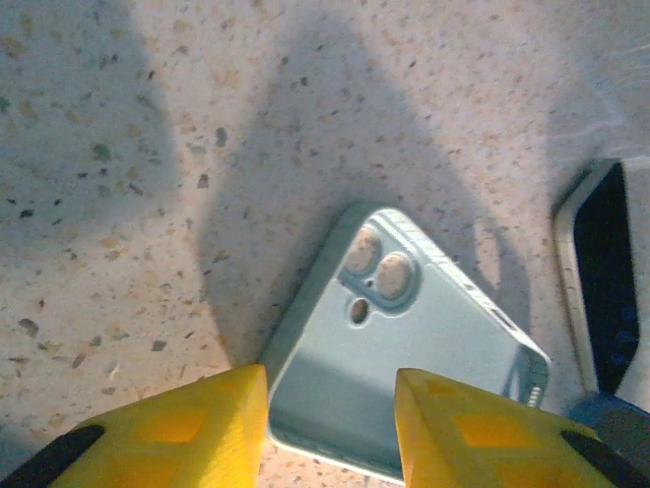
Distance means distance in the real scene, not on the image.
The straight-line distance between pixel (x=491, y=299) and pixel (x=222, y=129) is 5.3 in.
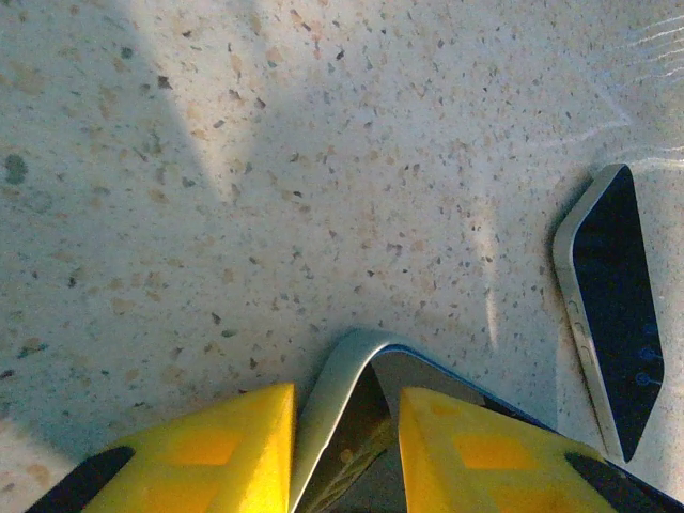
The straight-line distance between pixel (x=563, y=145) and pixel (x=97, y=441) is 7.6 in.
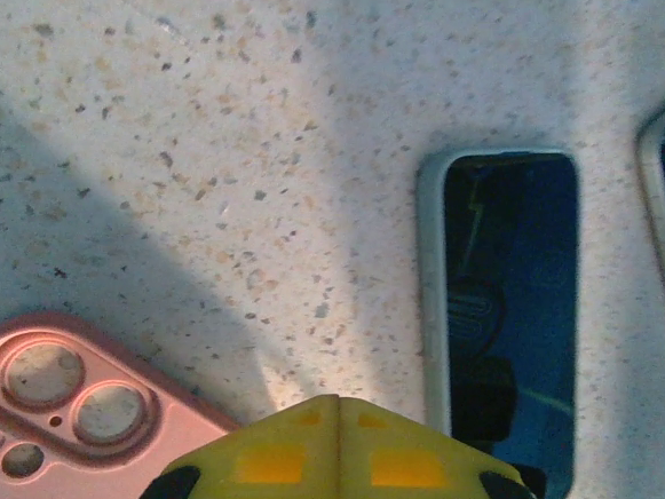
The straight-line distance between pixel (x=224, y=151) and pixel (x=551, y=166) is 4.7 in.
